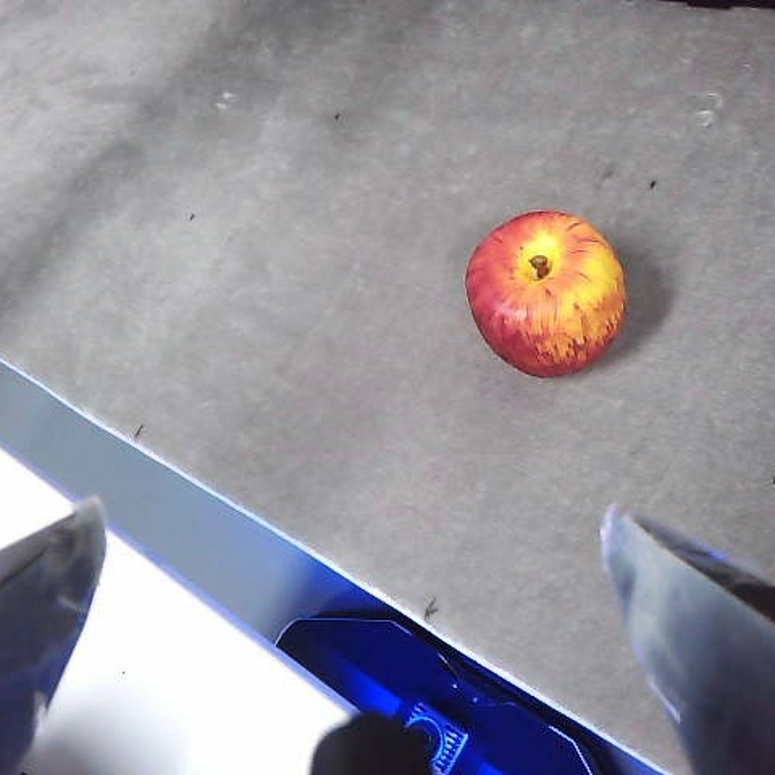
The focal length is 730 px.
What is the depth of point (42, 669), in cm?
10.8
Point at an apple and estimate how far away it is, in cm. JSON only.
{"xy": [546, 293], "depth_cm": 31.4}
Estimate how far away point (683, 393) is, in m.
0.339
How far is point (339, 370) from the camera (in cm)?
41.7
